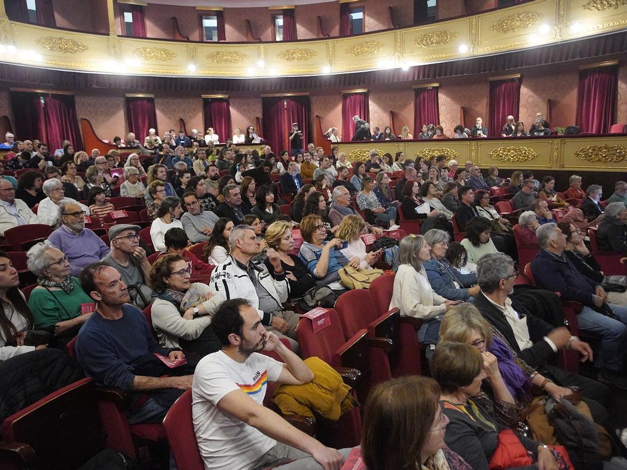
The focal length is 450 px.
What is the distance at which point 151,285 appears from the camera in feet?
7.84

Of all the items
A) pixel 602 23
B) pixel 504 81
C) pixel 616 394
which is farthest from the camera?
pixel 504 81

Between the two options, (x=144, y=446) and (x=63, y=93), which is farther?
(x=63, y=93)

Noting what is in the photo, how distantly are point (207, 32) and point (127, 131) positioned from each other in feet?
13.0

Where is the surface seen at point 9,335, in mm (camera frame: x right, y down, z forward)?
(-1465, 483, 2207)

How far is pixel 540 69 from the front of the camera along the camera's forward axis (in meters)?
10.5

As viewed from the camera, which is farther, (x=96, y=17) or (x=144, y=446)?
(x=96, y=17)

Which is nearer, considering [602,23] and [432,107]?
[602,23]

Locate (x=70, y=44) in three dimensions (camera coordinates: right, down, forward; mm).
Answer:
(-5807, -4543, 10898)

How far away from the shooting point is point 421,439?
1079 mm

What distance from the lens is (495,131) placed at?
37.1 feet

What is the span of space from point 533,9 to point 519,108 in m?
2.37

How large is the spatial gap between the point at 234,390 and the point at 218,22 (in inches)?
568

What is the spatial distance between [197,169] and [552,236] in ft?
21.2

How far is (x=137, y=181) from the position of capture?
6.27m

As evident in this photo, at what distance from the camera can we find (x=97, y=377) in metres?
1.96

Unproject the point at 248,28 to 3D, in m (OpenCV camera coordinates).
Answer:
(-2.00, -6.40, 13.95)

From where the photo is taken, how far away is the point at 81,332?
1.99 m

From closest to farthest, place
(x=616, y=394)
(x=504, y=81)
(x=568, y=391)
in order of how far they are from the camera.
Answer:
(x=568, y=391), (x=616, y=394), (x=504, y=81)

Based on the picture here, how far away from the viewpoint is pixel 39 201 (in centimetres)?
527

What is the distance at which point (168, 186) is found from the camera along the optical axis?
5.59 meters

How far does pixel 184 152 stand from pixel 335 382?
26.3 ft

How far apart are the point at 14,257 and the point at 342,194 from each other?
2984 millimetres
